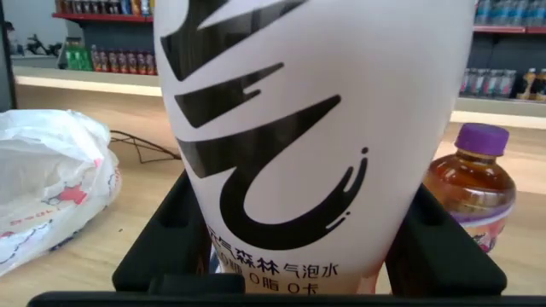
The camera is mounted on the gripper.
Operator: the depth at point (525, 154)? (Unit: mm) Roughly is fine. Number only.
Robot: 508
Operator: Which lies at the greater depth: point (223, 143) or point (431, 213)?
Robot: point (431, 213)
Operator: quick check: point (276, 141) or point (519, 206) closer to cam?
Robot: point (276, 141)
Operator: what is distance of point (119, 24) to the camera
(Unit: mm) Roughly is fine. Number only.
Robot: 1946
